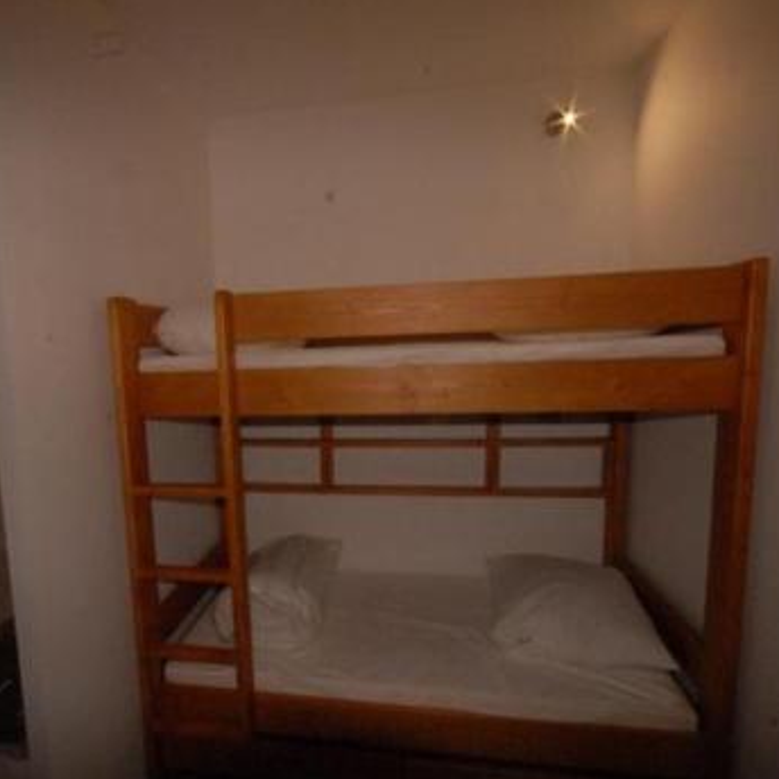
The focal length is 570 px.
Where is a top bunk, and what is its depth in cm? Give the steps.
Pixel: (458, 349)
Endpoints: (118, 363), (757, 331)
Span in the image = √((757 - 118)² + (363 - 331)²) = 640 px
True span ≈ 180.6 cm
Distance from the camera = focal length × true span / span in the image = 570 × 180.6 / 640 = 160.8 cm
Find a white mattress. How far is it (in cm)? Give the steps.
Pixel: (449, 352)
Endpoints: (141, 361), (721, 343)
Span in the image = √((721 - 141)² + (361 - 343)²) = 580 px
True span ≈ 164.7 cm
Distance from the camera = focal length × true span / span in the image = 570 × 164.7 / 580 = 161.9 cm
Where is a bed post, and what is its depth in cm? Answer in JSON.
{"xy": [730, 535], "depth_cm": 158.8}
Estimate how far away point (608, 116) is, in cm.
239.4
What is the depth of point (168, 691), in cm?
195.7
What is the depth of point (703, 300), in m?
1.506
